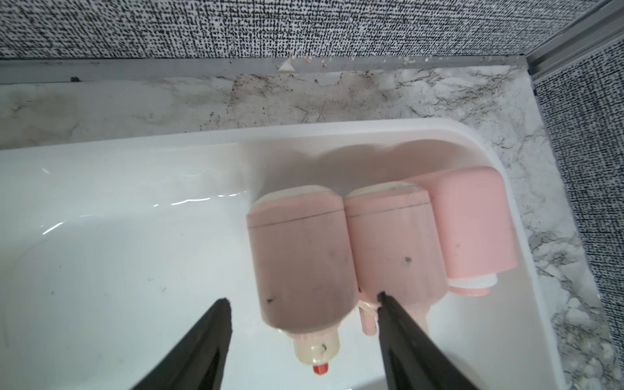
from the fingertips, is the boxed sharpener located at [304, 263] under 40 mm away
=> Yep
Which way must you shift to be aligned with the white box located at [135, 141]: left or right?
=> Left
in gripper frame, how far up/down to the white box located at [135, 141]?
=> 5.9 cm up
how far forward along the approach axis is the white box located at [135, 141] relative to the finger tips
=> About 4.5 cm
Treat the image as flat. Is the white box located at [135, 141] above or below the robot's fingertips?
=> Above
